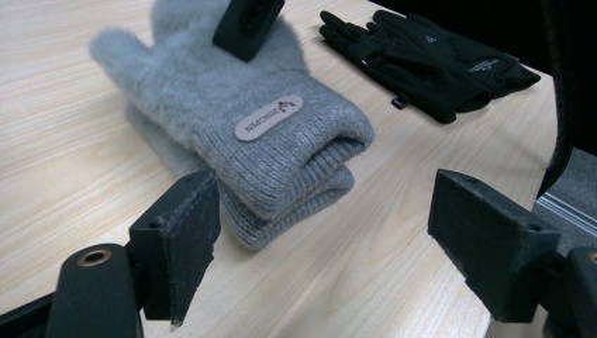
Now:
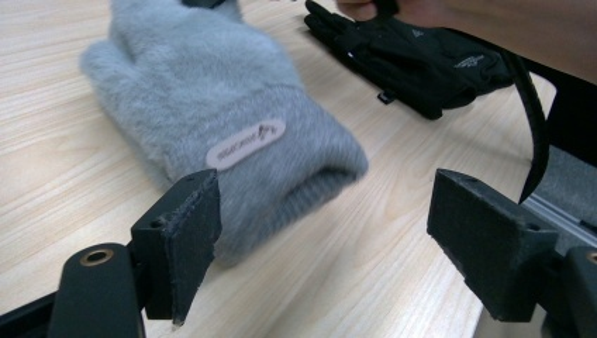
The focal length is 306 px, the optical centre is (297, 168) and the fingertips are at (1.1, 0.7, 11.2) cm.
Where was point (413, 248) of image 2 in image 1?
[427, 246]
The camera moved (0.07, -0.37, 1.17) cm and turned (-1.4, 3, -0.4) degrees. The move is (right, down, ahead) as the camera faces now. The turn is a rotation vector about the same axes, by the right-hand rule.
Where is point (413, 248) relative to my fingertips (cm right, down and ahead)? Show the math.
Match in image 1: (427, 246)
Lens distortion: small
Without the rotation = (427, 246) rotated by (1.4, -3, 0.4) degrees = (407, 237)
Shift in y = 237 - 248 = -11 px
Pixels from centre = 237 - 168 = 69 px
Depth = (focal length · move down - pixels from centre · move ahead) / shift = (306 · (-0.37) - 69 · 1.17) / (-11) = (-113.22 - 80.73) / (-11) = -193.95 / (-11) = 17.6 cm
Right of the camera = (x - centre x) · depth / focal length = (413 - 297) · 17.6 / 306 = 6.7 cm
Down from the camera = (y - centre y) · depth / focal length = (248 - 168) · 17.6 / 306 = 4.6 cm
From the fingertips = (right, down, depth) - fingertips = (6.7, 4.6, 17.6) - (1.1, 0.7, 11.2) = (5.6, 3.9, 6.4) cm
If I closed now, would that point be between the fingertips? no
